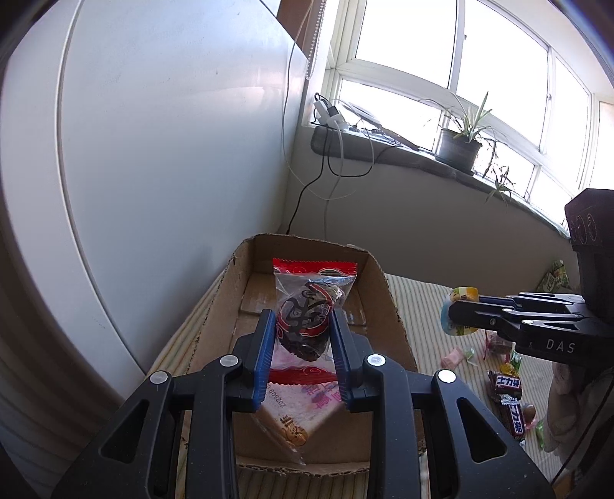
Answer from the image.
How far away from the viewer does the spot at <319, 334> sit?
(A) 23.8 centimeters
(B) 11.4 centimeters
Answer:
B
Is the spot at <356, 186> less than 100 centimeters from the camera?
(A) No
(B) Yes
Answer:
B
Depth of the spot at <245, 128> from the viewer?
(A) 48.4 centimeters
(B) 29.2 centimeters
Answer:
B
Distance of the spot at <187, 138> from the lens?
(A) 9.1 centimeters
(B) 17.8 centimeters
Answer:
B
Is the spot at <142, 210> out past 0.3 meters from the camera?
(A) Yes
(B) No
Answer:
B
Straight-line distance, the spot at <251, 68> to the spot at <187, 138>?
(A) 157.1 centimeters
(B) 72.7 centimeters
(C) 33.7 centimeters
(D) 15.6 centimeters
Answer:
D
